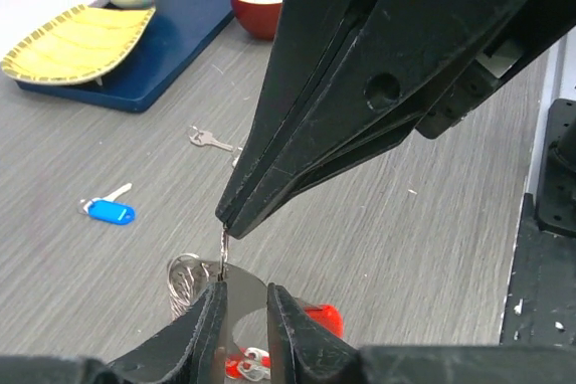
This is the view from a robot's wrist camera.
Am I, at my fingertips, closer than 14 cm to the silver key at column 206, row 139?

No

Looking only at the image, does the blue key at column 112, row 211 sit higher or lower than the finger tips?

The blue key at column 112, row 211 is higher in the image.

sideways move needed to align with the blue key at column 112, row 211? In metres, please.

0.13 m to the left, roughly.

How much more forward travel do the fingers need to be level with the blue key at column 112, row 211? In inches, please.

Around 7 in to go.

